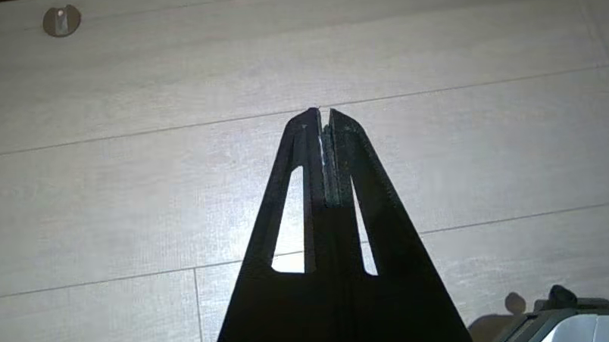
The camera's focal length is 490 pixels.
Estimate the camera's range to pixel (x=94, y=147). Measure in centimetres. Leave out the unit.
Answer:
68.3
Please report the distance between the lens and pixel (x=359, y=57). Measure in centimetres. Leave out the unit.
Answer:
72.9
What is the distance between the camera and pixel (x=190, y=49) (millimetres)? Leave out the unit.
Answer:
722
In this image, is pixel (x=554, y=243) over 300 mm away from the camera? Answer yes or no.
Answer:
yes
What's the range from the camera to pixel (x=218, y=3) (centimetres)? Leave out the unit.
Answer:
74.1
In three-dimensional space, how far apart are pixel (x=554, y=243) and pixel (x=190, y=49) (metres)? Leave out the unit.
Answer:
0.577
